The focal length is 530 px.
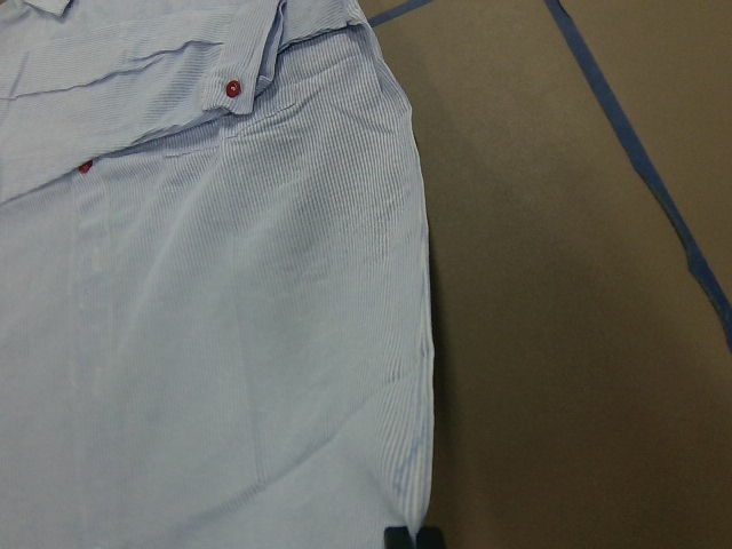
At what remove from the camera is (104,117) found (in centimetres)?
44.9

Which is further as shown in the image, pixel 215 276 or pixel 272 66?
pixel 272 66

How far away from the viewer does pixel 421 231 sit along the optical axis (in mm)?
327

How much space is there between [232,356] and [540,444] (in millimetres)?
190

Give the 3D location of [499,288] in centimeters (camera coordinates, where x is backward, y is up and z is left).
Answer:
(-30.3, -0.9, -7.5)

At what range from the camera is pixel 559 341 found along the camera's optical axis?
283 millimetres

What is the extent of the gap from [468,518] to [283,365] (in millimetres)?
136

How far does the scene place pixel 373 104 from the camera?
0.373m

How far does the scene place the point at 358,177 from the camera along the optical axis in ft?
1.167

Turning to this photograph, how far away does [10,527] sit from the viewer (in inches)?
13.52

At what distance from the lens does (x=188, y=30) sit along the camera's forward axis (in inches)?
18.23

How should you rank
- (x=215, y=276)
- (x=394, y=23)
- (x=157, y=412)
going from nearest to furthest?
(x=157, y=412) → (x=215, y=276) → (x=394, y=23)

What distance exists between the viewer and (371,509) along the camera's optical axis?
10.47 inches

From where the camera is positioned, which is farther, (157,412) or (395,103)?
(395,103)

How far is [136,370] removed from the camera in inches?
13.99

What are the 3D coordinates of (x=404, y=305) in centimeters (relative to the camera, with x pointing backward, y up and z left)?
(-31.4, -2.0, -2.2)

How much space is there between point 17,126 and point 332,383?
39.8cm

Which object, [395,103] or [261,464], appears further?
[395,103]

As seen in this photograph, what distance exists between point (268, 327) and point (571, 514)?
199 mm

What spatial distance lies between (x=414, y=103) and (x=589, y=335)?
192mm

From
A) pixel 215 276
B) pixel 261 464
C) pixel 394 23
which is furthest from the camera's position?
pixel 394 23

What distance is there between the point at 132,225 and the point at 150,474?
7.18 inches

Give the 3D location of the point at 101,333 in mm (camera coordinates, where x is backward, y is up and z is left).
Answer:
(-375, -43, 189)
